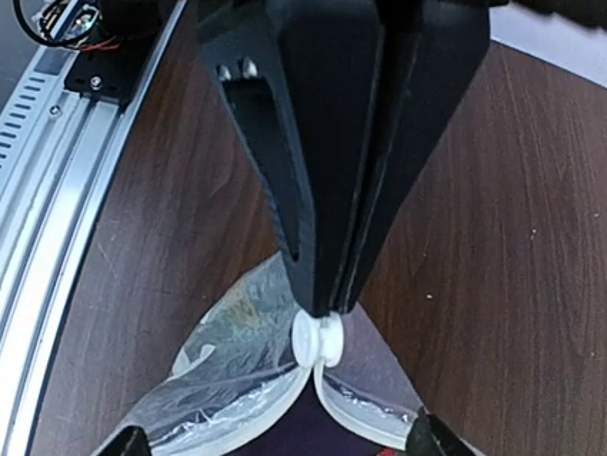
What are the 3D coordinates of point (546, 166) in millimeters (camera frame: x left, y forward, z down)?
(-282, 511, -66)

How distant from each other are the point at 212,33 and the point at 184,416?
0.10 meters

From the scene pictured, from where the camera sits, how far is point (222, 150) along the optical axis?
1.384ft

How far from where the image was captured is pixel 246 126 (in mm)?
125

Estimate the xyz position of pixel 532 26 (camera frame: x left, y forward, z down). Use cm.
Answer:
(-31.8, 57.4, -26.8)

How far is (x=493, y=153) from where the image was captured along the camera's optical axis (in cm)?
49.7

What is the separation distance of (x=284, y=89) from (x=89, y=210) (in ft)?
1.10

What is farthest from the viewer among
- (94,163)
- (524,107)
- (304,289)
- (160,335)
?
(524,107)

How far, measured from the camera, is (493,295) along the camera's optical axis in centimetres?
42.7

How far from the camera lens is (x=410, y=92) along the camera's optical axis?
0.301 ft

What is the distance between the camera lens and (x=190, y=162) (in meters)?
0.41

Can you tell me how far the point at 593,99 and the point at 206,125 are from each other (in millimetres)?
537

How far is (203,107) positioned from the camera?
1.431 feet

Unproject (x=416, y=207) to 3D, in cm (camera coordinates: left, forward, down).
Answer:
(-10.5, 44.5, -1.8)

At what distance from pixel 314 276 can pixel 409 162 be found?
34 millimetres

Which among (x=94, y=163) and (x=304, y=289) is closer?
(x=304, y=289)

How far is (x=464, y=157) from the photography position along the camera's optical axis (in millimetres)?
485

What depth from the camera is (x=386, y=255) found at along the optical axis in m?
0.42

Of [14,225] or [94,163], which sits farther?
[94,163]

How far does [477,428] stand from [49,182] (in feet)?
1.38

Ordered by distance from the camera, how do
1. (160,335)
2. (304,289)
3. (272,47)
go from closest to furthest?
1. (272,47)
2. (304,289)
3. (160,335)

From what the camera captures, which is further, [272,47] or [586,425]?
[586,425]

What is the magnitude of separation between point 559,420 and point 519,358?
0.257 ft
